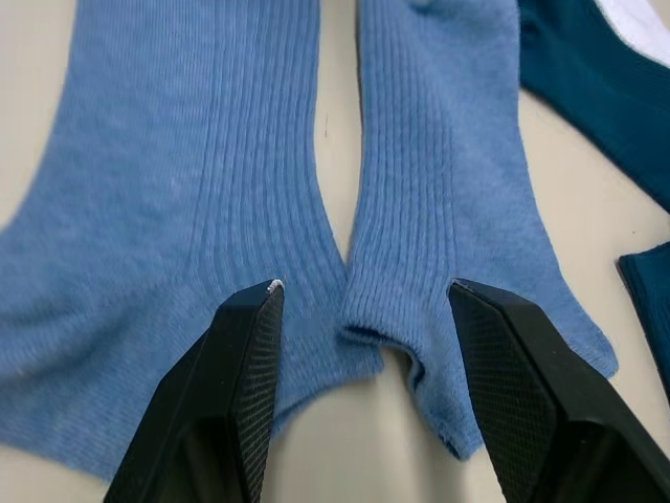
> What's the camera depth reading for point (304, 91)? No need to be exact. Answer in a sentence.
Point (304, 91) is at a depth of 5 in.
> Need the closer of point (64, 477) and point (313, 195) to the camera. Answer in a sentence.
Of point (64, 477) and point (313, 195), the one in front from the camera's view is point (64, 477).
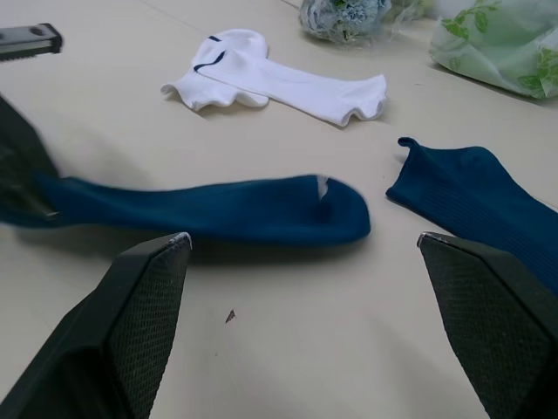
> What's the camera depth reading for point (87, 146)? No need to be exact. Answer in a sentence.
Point (87, 146) is at a depth of 10 in.
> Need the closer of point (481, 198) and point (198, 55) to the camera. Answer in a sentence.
Of point (481, 198) and point (198, 55), the one in front from the camera's view is point (481, 198).
